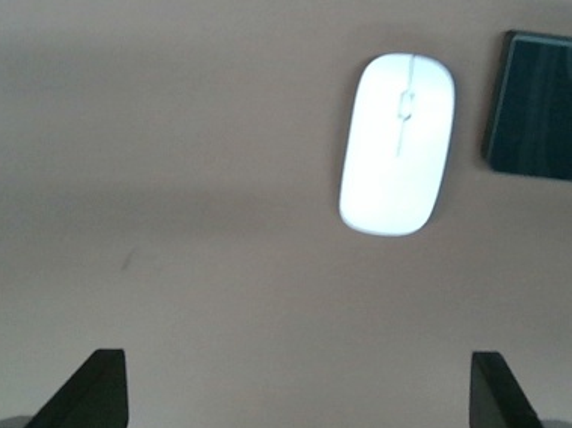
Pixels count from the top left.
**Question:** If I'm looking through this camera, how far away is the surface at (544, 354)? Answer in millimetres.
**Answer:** 401 millimetres

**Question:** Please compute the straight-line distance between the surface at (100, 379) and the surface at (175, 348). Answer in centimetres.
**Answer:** 28.8 centimetres

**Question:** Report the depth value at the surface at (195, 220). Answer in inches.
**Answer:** 15.0 inches

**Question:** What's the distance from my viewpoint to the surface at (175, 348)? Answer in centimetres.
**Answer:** 42.3 centimetres

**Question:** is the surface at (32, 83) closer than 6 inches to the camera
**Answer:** nope

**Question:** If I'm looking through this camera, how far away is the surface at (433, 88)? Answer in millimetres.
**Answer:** 316 millimetres

